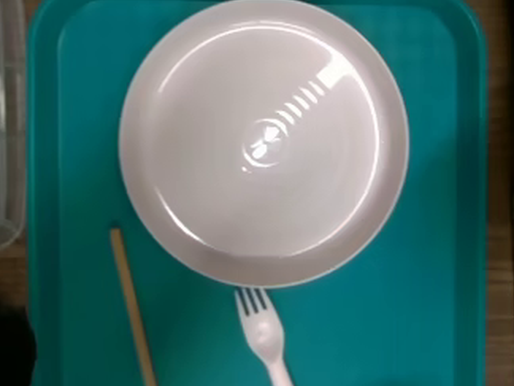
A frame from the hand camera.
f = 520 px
Input: is the fork seen at (x=259, y=318) right of the gripper? Write 1 for yes and 0 for no.
Output: 0
Input: To bring the thin wooden stick seen at (x=115, y=231) to the fork seen at (x=259, y=318), is the motion to the right or to the left in the image?
Output: Right
Input: Would the gripper's fingertips be past the fork seen at (x=259, y=318) after a 0.09 m push forward? Write 1 for yes and 0 for no.
Output: 0
